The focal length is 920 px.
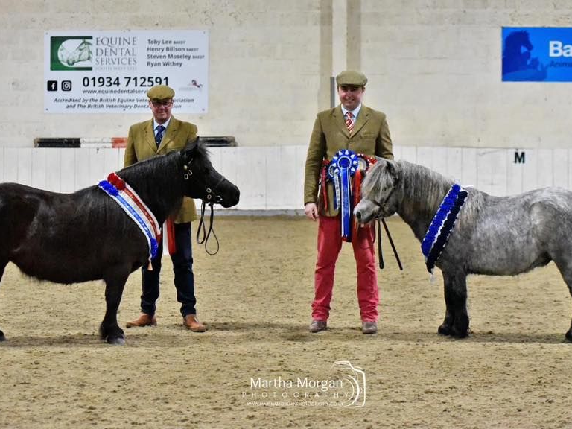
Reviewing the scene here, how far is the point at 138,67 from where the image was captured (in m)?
16.7

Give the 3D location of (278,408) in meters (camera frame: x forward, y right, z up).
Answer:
(4.29, -0.03, -0.91)

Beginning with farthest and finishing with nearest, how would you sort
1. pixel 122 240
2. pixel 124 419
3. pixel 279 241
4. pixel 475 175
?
pixel 475 175
pixel 279 241
pixel 122 240
pixel 124 419

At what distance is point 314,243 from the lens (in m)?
12.1

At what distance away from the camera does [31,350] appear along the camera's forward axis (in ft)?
17.9

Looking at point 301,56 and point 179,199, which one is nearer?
point 179,199

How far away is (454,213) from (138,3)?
12.1 meters

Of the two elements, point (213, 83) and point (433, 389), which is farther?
point (213, 83)

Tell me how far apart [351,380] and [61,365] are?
5.25ft

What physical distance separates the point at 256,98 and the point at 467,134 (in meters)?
3.87

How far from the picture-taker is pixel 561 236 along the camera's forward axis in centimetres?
576

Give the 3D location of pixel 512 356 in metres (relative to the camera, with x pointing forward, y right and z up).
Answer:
(5.39, 1.33, -0.83)

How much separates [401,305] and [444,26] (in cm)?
1004

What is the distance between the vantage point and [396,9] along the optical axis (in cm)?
1663

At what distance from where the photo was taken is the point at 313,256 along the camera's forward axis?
10.9 meters

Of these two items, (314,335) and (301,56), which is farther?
(301,56)

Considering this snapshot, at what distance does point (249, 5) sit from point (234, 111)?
1.93m

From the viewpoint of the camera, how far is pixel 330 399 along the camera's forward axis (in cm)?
444

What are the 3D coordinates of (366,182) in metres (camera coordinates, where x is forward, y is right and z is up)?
(5.90, 0.52, 0.20)

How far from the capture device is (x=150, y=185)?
5946 millimetres

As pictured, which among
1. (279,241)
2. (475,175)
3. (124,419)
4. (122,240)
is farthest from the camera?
(475,175)

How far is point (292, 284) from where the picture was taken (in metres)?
8.80

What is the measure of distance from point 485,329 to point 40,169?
11.0 metres
